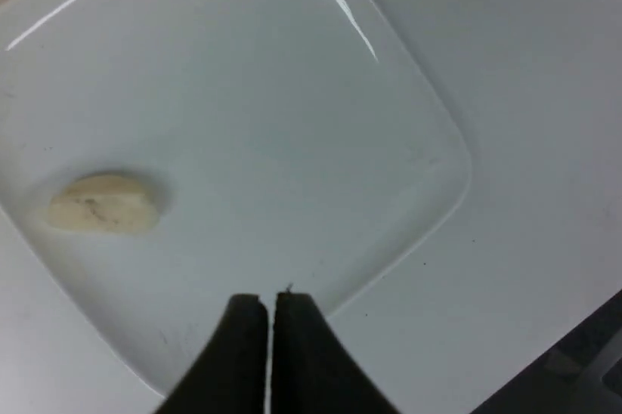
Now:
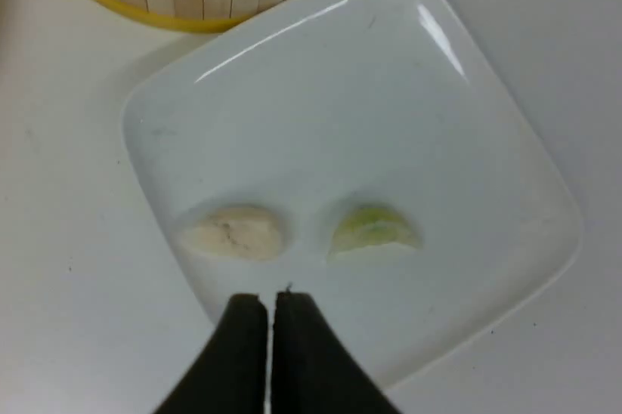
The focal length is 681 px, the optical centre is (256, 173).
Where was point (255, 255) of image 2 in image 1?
[125, 231]
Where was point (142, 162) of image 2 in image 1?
out of view
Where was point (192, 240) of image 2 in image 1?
[48, 221]
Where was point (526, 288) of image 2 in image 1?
[413, 231]
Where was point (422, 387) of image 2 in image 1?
hidden
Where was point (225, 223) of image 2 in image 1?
[89, 198]
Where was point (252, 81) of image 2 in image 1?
[103, 24]
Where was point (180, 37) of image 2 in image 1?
out of view
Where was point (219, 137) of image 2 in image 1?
[69, 95]
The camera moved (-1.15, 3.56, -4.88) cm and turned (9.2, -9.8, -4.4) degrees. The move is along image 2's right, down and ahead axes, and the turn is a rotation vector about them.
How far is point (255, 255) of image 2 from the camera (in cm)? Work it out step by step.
In image 1: (125, 231)
Lens distortion: small
Corrected for the turn = (125, 231) rotated by (-9.2, 9.8, 4.4) degrees = (233, 336)
Shift in y = 336 - 255 = 81 px
Pixels from centre = 336 - 173 = 163 px
Depth = (focal length * move down - pixels from centre * move ahead) / shift = (681 * 3.56 - 163 * (-4.88)) / 81 = (2424.36 - (-795.44)) / 81 = 3219.8 / 81 = 39.8 cm
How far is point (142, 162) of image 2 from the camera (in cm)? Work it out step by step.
In image 1: out of view, so can't triangulate
Depth by eye: about 41.4 cm
